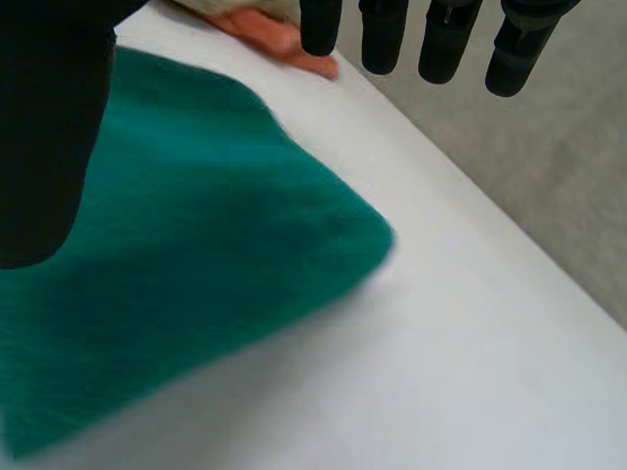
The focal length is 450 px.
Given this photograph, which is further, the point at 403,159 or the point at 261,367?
the point at 403,159

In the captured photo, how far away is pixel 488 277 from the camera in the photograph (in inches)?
16.79

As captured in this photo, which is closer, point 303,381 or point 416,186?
point 303,381

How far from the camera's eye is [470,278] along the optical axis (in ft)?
1.312

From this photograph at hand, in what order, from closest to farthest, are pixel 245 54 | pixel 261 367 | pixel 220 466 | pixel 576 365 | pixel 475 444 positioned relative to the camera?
pixel 220 466
pixel 261 367
pixel 475 444
pixel 576 365
pixel 245 54

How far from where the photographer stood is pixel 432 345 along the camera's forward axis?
0.939 ft

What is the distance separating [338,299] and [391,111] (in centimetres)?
53.7

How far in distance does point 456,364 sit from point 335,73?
17.61 inches

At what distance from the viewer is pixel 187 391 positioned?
17.0 centimetres

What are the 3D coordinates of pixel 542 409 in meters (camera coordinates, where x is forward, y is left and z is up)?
(0.309, -0.158, -0.120)

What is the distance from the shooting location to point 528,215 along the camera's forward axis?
0.648 meters

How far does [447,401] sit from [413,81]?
0.610 m

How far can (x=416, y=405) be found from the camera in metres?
0.238

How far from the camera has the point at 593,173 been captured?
0.594 meters

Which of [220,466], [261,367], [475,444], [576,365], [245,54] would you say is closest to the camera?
[220,466]

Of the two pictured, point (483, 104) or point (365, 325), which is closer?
point (365, 325)

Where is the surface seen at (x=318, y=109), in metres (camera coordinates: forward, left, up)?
(0.496, -0.006, 0.140)

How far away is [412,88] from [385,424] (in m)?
0.643

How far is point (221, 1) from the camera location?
465 mm

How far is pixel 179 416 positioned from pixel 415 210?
33.3 centimetres

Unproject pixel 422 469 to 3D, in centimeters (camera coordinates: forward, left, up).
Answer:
(20.9, -5.1, -10.9)

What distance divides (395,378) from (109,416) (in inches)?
5.82

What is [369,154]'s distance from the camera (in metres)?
0.484
